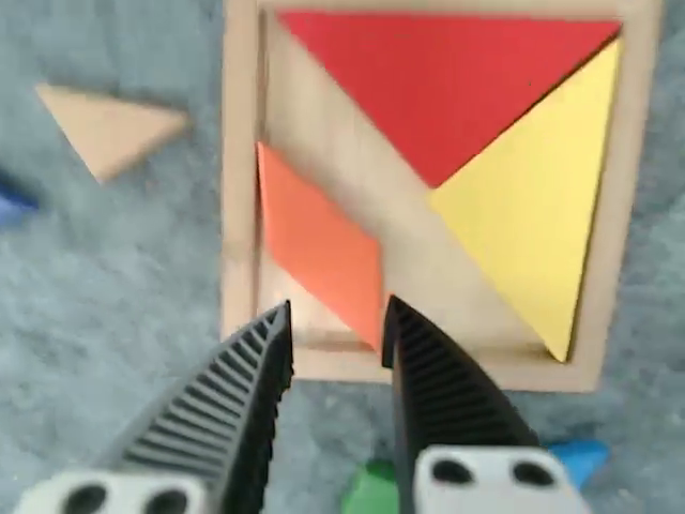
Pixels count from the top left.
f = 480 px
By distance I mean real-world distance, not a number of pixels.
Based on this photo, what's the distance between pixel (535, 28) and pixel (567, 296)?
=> Roughly 8.3 cm in a straight line.
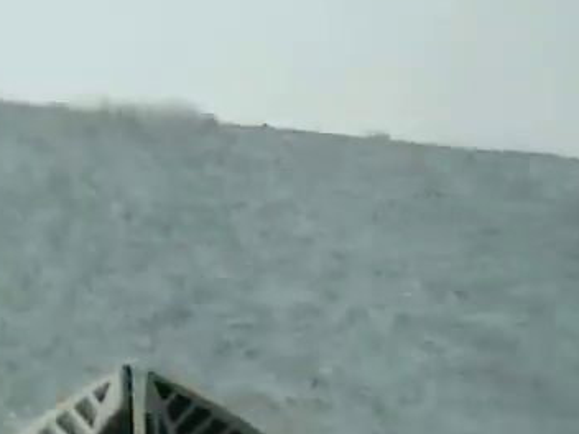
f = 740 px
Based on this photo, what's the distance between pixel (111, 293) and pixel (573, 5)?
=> Roughly 29.3 cm in a straight line.
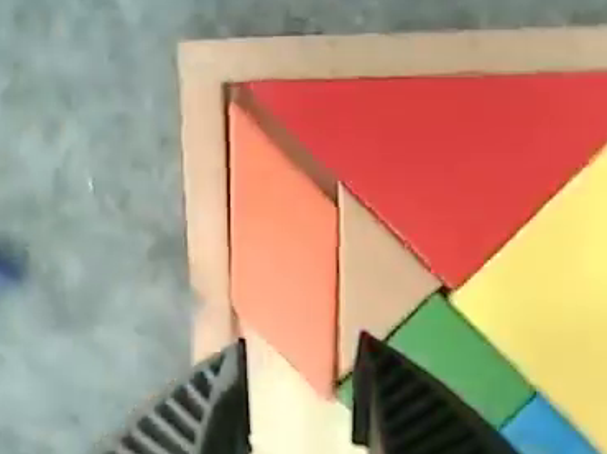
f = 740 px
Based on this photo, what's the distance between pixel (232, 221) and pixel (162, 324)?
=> Roughly 3.6 cm in a straight line.
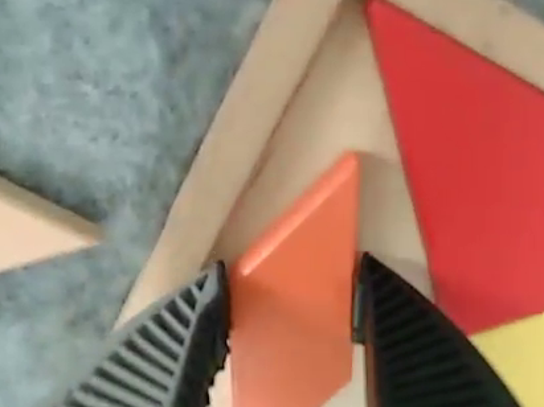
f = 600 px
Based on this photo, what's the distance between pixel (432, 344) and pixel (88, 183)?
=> Roughly 7.2 cm in a straight line.
